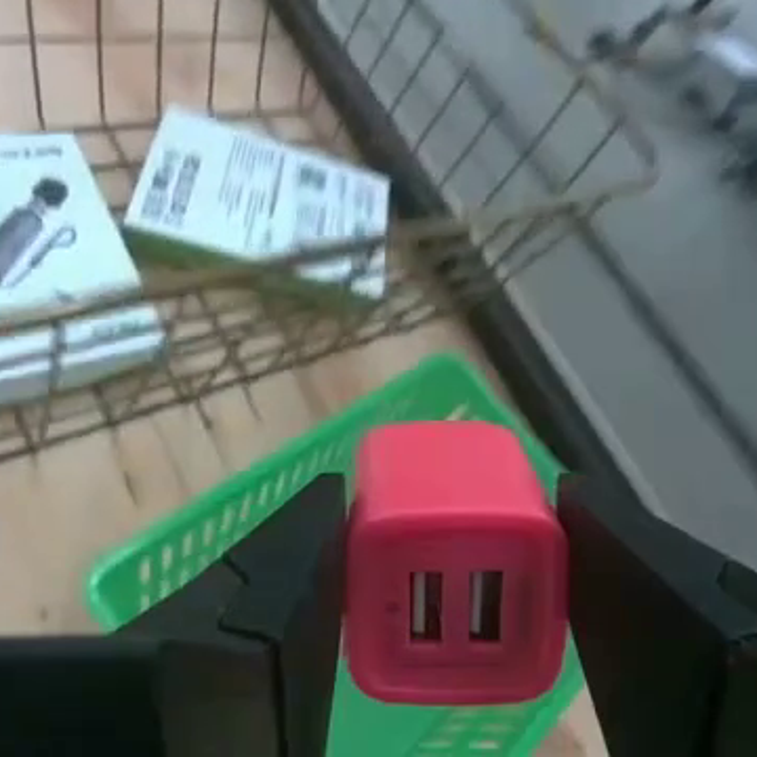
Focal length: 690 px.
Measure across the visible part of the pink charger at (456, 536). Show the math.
Physical size ~ 4.5 cm
Edges: (456, 421), (456, 705)
Size in pixels = 705 - 421 = 284 px
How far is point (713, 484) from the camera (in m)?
1.605
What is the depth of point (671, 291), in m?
2.003
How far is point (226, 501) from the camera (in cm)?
19.7
